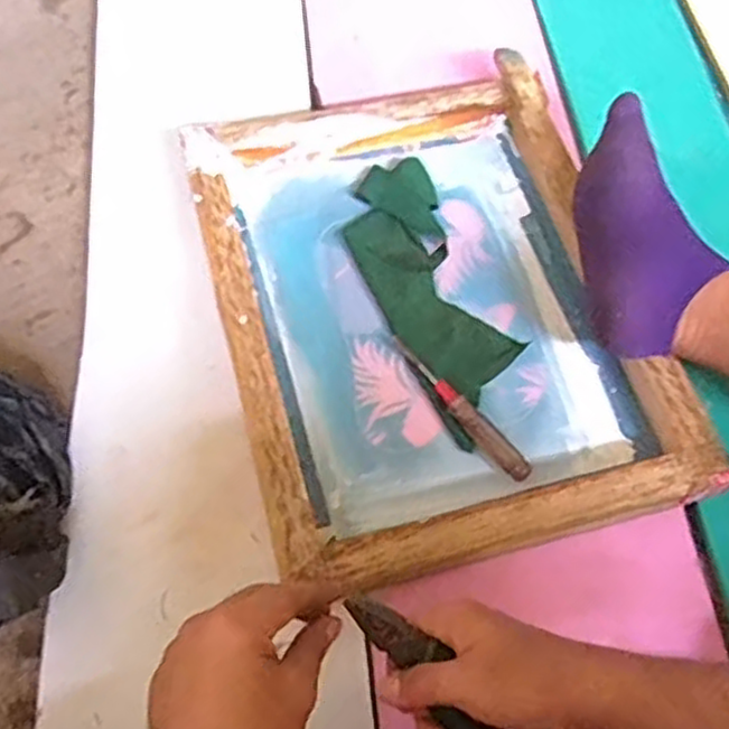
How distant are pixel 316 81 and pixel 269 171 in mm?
145

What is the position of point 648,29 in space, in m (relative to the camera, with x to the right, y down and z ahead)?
(0.324, -0.381, 0.918)

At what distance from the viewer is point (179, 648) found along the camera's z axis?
0.433 m

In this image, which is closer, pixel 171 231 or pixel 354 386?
pixel 354 386

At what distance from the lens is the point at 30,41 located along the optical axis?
0.935 metres

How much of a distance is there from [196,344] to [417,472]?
0.225 m

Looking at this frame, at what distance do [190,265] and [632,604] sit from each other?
0.481 m

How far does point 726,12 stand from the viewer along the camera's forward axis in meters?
0.885

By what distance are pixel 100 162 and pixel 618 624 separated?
0.655m

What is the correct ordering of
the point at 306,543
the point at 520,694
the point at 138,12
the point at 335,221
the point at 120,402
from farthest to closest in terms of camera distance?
the point at 138,12 > the point at 335,221 > the point at 120,402 > the point at 306,543 > the point at 520,694

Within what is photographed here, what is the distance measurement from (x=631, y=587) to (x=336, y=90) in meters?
0.584

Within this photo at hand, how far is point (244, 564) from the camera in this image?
650mm

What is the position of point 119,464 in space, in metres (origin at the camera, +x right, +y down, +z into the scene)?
(-0.200, 0.081, 0.673)

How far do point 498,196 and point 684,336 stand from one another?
0.809ft

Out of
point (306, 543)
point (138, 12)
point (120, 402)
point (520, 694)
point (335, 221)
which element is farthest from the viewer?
point (138, 12)

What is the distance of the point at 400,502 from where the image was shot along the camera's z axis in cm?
66.2

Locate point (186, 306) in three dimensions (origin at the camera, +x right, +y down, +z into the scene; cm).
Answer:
(-16.2, -5.3, 74.7)

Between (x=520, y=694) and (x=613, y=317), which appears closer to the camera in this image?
(x=520, y=694)

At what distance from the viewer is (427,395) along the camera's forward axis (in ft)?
2.310

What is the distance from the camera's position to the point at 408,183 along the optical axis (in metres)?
0.800

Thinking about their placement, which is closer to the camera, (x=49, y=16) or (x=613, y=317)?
(x=613, y=317)

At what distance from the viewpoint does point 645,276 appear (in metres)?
0.698

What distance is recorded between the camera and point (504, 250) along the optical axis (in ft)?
2.567
